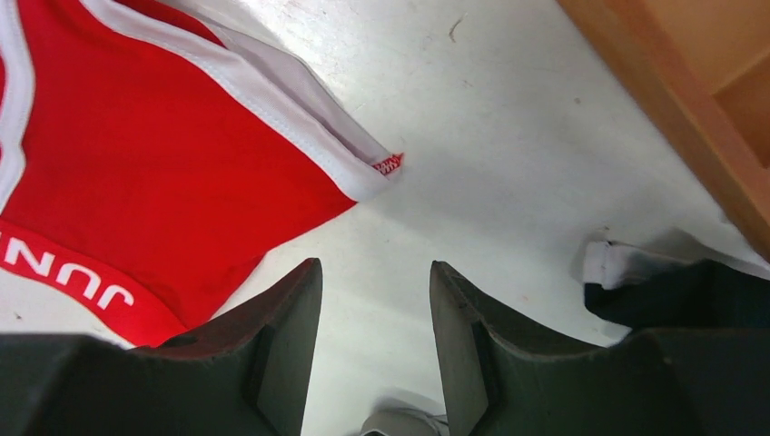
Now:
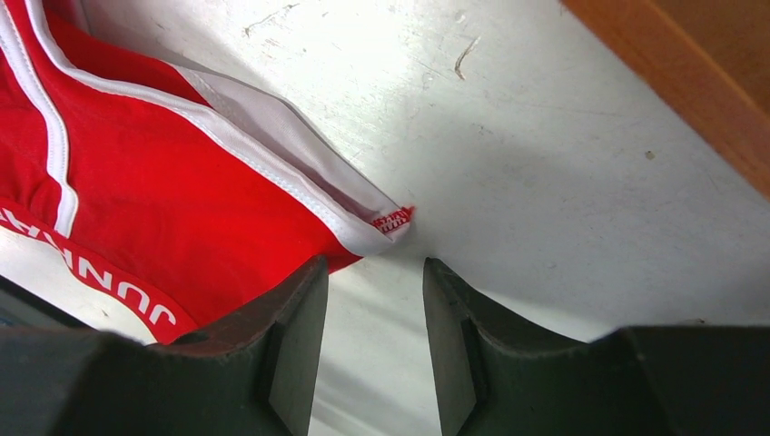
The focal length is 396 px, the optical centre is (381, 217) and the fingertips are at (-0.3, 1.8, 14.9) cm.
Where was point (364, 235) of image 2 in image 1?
[367, 179]
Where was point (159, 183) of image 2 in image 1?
[144, 143]
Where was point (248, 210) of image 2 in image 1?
[244, 165]
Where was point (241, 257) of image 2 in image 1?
[226, 217]
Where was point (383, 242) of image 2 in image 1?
[380, 183]
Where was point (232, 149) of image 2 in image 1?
[248, 99]
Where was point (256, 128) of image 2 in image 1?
[277, 79]
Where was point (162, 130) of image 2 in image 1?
[169, 83]
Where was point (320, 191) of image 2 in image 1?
[334, 138]
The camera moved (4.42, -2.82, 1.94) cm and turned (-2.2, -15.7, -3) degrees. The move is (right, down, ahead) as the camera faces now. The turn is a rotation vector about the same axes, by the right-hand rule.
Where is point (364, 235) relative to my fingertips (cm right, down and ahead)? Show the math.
Match in image 1: (367, 179)
Lens distortion: small
Without the rotation = (367, 179) rotated by (2.2, 15.7, 3) degrees = (480, 164)
Disparity in x = 480 − 364 = 116 px
Pixels from centre = 480 − 381 = 99 px
Depth = (focal length × move right − pixels from centre × move ahead) ÷ disparity = (396 × 4.42 − 99 × 1.94) ÷ 116 = (1750.32 − 192.06) ÷ 116 = 1558.26 ÷ 116 = 13.4 cm
Right of the camera = (x − centre x) × depth ÷ focal length = (364 − 381) × 13.4 ÷ 396 = -0.6 cm
Down from the camera = (y − centre y) × depth ÷ focal length = (235 − 217) × 13.4 ÷ 396 = 0.6 cm
From the fingertips = (right, down, depth) − fingertips = (-0.6, 0.6, 13.4) − (-0.3, 1.8, 14.9) = (-0.3, -1.2, -1.5) cm
Would closing now pinch that exact spot? no
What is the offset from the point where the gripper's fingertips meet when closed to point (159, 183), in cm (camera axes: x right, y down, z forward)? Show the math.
Match in image 1: (144, 143)
Lens distortion: small
Without the rotation = (144, 143) rotated by (2.2, 15.7, 3) degrees = (276, 128)
Disparity in x = 276 − 159 = 117 px
Pixels from centre = 276 − 381 = -105 px
Depth = (focal length × move right − pixels from centre × move ahead) ÷ disparity = (396 × 4.42 − (-105) × 1.94) ÷ 117 = (1750.32 − (-203.7)) ÷ 117 = 1954.02 ÷ 117 = 16.7 cm
Right of the camera = (x − centre x) × depth ÷ focal length = (159 − 381) × 16.7 ÷ 396 = -9.4 cm
Down from the camera = (y − centre y) × depth ÷ focal length = (183 − 217) × 16.7 ÷ 396 = -1.4 cm
From the fingertips = (right, down, depth) − fingertips = (-9.4, -1.4, 16.7) − (-0.3, 1.8, 14.9) = (-9.1, -3.2, 1.8) cm
Would closing now pinch that exact spot? no
